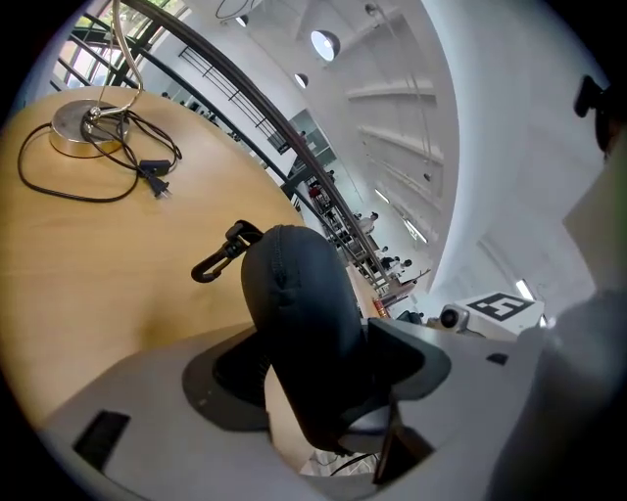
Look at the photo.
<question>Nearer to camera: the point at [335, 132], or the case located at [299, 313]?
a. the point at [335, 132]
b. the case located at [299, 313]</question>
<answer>b. the case located at [299, 313]</answer>
